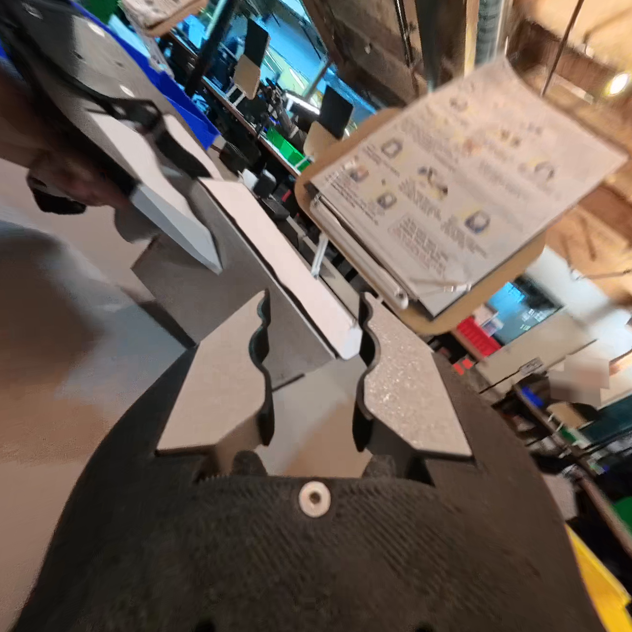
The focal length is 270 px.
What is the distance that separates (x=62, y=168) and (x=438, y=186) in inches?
16.81

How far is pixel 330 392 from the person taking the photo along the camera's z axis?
0.347 m

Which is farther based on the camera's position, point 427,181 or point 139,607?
point 427,181

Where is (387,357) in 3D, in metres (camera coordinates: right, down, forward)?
(0.024, 0.014, 0.089)

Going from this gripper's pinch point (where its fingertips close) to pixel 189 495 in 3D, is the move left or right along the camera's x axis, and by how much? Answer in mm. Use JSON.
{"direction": "left", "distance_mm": 24}

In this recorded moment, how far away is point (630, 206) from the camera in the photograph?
3.855 metres

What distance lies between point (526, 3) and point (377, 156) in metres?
3.816

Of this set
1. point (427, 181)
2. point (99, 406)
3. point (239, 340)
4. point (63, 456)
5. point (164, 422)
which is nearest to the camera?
point (164, 422)

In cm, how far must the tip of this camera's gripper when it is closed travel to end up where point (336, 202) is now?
30.3

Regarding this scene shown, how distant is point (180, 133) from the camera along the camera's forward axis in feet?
0.662

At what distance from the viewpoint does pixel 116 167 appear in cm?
14.7

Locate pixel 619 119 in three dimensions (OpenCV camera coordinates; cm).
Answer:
(345.7, -223.4, 302.2)

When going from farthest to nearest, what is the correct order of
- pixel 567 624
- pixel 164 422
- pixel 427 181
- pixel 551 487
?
pixel 551 487 → pixel 427 181 → pixel 164 422 → pixel 567 624

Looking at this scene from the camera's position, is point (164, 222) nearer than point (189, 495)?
No

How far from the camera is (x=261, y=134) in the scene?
7.967 feet

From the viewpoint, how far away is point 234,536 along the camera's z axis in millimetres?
45

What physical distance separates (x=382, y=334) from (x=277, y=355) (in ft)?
0.408

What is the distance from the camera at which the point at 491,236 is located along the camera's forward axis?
0.371 metres

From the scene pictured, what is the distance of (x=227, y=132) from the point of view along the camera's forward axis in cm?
268.3

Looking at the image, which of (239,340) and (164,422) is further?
(239,340)

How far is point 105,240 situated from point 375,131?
418mm

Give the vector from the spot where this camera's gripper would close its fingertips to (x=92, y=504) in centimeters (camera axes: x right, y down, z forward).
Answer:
(-4.4, 5.2, -10.0)

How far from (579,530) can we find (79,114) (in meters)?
2.816

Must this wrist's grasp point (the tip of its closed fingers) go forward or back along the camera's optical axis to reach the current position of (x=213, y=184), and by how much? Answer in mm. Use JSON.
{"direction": "forward", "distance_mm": 26}

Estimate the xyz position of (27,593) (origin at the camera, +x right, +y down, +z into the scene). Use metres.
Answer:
(-0.115, 0.111, 0.106)

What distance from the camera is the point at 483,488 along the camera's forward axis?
5.5 cm

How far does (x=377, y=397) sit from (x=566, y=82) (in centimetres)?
513.8
